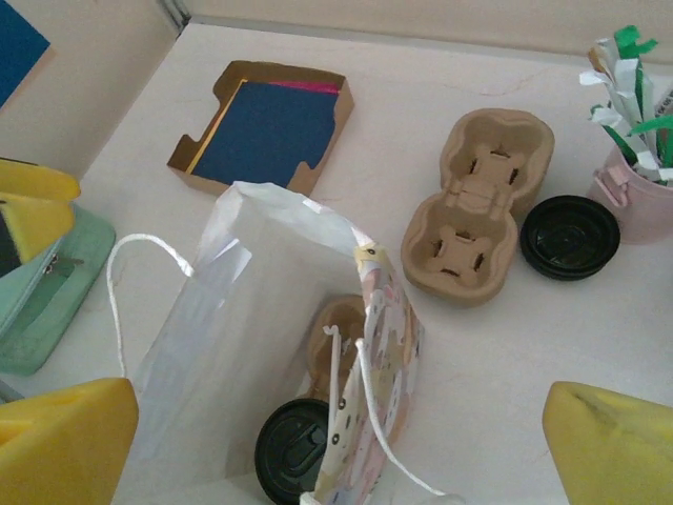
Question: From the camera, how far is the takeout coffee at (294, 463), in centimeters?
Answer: 34.3 centimeters from the camera.

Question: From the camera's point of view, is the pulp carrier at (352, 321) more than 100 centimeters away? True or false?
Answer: False

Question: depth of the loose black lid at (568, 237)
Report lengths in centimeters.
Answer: Close to 44.1 centimeters.

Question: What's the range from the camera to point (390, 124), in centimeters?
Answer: Close to 59.2 centimeters.

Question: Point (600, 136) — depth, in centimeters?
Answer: Estimated at 50.2 centimeters.

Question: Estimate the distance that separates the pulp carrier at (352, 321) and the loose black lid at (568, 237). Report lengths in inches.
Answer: Estimated: 9.8 inches.

